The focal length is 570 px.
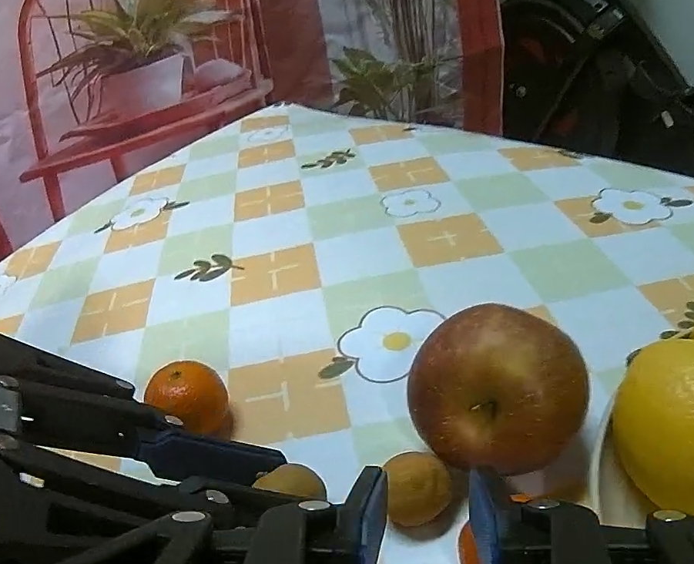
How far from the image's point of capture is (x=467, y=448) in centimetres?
18.5

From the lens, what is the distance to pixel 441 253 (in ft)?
1.117

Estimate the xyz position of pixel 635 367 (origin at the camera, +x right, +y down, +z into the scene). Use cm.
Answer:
(9.6, 2.8, 17.4)

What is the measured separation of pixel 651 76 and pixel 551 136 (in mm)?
487

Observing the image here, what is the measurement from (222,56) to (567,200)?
73.3 centimetres

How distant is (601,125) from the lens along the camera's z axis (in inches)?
42.50

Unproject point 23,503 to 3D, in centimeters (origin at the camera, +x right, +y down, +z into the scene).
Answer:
(-7.6, 4.7, 11.0)

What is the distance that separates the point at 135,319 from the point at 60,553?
0.819ft

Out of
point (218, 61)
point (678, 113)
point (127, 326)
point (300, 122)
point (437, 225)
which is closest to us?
point (127, 326)

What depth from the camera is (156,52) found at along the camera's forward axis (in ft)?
2.828

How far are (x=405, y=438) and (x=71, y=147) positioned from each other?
2.805 ft

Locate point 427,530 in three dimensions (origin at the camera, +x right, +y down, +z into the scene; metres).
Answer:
(0.027, 0.088, 0.190)

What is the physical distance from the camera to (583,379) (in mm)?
182

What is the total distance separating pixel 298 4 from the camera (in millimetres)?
930

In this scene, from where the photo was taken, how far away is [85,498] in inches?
5.09

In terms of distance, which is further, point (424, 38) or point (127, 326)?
point (424, 38)

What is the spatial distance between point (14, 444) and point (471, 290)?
0.235 metres

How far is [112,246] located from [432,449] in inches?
13.01

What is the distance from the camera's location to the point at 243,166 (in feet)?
1.700

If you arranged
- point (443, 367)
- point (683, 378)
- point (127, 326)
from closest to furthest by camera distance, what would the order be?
point (683, 378) < point (443, 367) < point (127, 326)

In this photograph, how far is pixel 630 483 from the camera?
16.8cm

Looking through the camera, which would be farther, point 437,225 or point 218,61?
point 218,61

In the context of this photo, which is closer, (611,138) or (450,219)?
(450,219)
